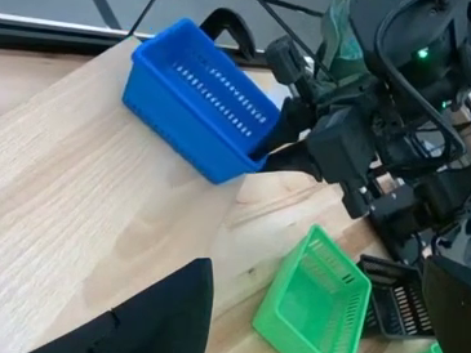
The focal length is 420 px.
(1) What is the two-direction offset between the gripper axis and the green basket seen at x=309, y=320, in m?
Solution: right by 0.024m, down by 0.255m
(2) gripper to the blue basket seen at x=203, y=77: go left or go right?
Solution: left
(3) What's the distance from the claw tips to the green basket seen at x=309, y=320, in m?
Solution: 0.425m
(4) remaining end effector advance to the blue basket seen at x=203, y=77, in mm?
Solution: 393mm
